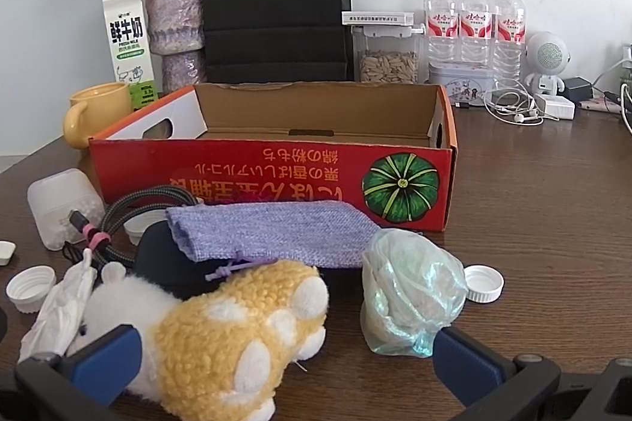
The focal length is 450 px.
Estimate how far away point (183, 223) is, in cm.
24.7
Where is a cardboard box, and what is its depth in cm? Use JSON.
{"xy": [303, 160], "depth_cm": 34.0}
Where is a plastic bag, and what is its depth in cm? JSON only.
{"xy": [416, 287], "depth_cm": 21.1}
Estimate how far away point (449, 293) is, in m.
0.213
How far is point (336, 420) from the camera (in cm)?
20.3
